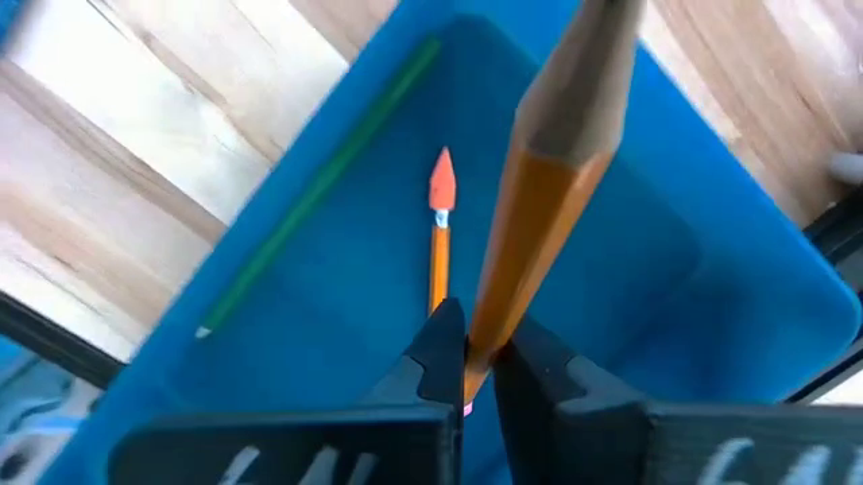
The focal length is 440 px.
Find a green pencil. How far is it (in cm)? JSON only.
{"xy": [384, 105], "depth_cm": 17.5}
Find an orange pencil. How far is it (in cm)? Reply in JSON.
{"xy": [441, 182], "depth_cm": 18.3}
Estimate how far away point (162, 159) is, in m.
0.178
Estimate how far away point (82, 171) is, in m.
0.178
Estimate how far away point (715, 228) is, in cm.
19.4
